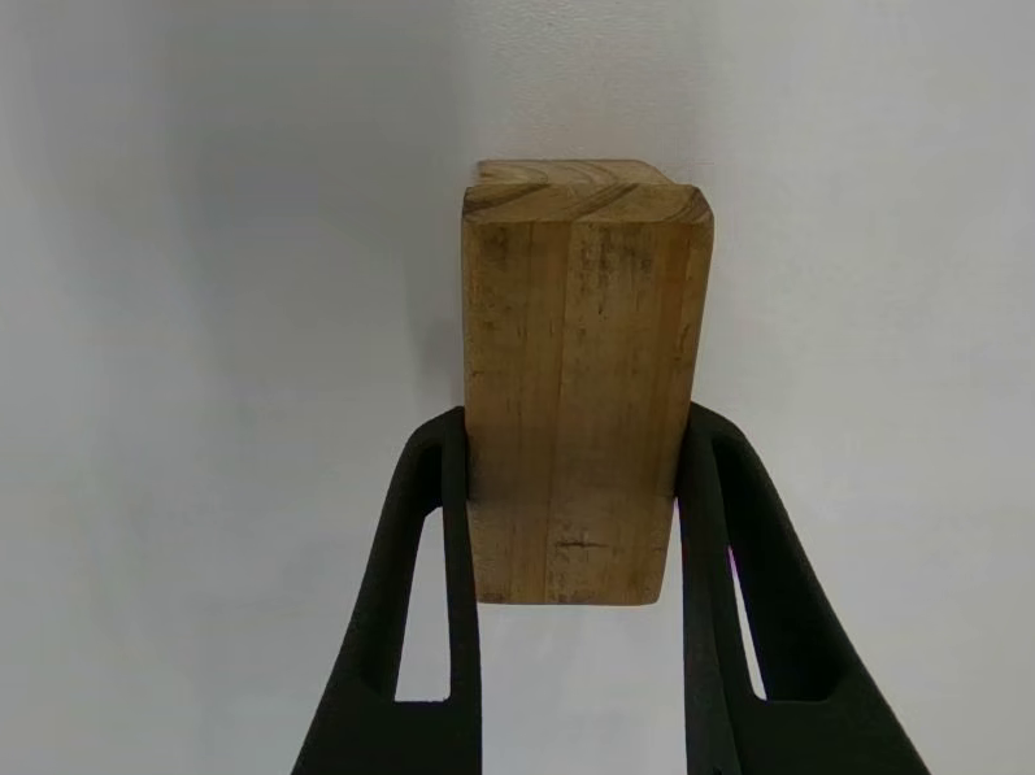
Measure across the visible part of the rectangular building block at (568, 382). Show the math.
Real size: about 3.5 cm
Edges: (464, 382), (692, 382)
Size in the image = 692 - 464 = 228 px
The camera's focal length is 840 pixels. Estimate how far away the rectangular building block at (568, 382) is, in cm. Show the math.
Distance = focal length * real size / size in the image = 840 * 3.5 / 228 = 12.9 cm
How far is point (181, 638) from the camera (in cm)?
21.6
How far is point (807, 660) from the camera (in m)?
0.098
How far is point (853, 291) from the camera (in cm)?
19.4
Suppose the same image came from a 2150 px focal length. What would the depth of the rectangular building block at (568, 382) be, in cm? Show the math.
Distance = focal length * real size / size in the image = 2150 * 3.5 / 228 = 33.0 cm
